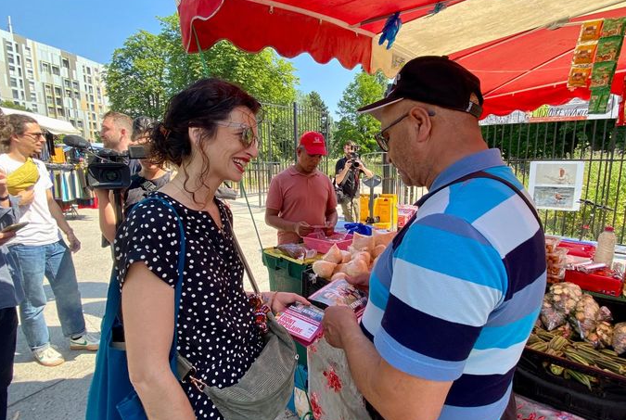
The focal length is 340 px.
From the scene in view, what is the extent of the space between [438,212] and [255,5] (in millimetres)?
1770

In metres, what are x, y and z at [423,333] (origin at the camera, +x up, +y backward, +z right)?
(-0.29, -0.79, 0.26)

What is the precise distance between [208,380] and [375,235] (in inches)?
68.4

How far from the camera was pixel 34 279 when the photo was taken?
10.3ft

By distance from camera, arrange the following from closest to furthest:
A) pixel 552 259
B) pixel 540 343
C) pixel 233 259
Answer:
pixel 233 259
pixel 540 343
pixel 552 259

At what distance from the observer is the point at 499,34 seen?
2.81m

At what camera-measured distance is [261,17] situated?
6.69ft

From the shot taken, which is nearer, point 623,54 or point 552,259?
point 552,259

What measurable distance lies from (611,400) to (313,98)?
65953 mm

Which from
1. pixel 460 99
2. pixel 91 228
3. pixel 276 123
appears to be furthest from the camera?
pixel 276 123

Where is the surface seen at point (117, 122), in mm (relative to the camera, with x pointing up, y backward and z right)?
(894, -3454, -2006)

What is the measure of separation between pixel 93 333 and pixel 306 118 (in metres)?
8.93

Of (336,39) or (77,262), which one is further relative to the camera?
(77,262)

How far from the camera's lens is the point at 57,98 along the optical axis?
3046 inches

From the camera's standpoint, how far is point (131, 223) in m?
1.01

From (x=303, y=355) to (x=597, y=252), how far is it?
85.4 inches

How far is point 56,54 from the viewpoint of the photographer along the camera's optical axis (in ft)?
263

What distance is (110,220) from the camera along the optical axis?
2.70 metres

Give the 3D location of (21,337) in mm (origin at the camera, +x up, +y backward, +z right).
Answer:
(-1371, -3615, -3120)

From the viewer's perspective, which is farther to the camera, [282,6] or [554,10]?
[554,10]

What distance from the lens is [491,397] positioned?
3.35 feet

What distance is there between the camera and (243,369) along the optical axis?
1.25 m

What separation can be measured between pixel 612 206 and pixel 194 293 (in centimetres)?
939
